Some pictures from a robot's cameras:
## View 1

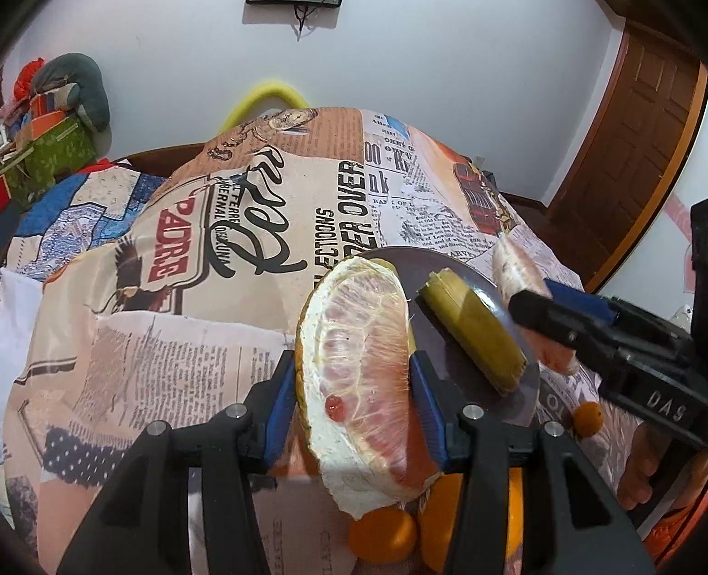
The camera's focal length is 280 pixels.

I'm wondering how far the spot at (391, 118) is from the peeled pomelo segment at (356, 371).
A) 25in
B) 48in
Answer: A
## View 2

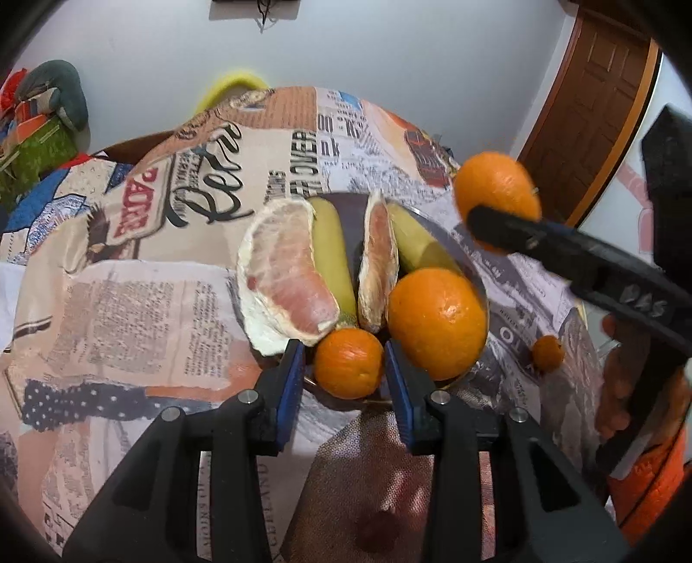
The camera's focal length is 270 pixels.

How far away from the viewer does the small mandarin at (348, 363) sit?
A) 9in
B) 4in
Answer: B
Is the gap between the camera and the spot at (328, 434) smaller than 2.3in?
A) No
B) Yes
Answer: A
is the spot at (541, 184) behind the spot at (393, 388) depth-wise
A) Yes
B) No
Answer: A
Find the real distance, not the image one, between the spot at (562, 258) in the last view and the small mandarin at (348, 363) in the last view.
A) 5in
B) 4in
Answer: B
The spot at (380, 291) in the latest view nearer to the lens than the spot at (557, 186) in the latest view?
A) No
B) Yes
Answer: B
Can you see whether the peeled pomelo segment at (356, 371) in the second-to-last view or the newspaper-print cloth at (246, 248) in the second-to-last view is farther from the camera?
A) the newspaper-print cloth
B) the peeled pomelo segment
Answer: A
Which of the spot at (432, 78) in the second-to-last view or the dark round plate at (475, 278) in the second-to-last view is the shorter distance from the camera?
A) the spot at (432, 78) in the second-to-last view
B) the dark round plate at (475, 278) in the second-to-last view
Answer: B
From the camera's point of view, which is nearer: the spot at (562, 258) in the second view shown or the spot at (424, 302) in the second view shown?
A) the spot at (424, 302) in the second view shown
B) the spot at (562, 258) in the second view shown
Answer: B
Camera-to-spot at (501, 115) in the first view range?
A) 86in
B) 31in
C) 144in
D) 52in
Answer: D
